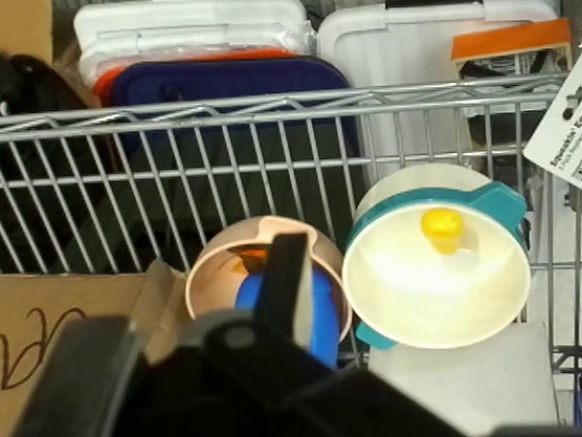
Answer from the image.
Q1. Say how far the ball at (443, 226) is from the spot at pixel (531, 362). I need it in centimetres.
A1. 14.7

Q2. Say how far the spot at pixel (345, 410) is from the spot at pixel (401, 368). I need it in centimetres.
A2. 49.6

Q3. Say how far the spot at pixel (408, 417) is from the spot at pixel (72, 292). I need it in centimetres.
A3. 55.4

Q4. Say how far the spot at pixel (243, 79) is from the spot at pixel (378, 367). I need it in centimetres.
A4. 44.4

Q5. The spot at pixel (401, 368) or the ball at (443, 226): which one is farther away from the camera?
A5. spot at pixel (401, 368)

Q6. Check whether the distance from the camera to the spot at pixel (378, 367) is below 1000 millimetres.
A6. yes

